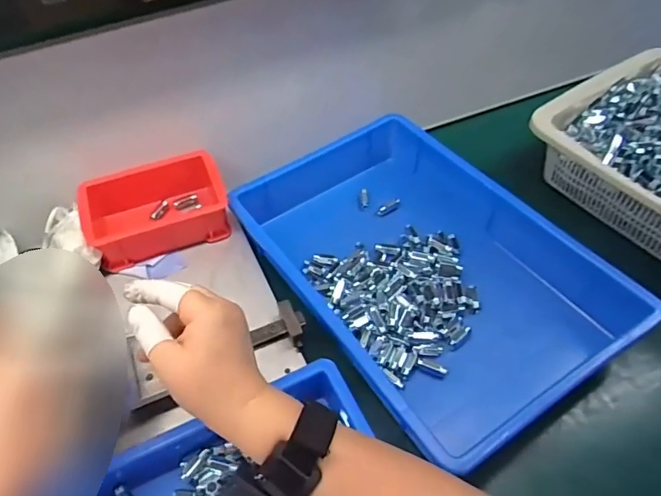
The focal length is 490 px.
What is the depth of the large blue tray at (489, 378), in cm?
49.9
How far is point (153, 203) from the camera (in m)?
0.52
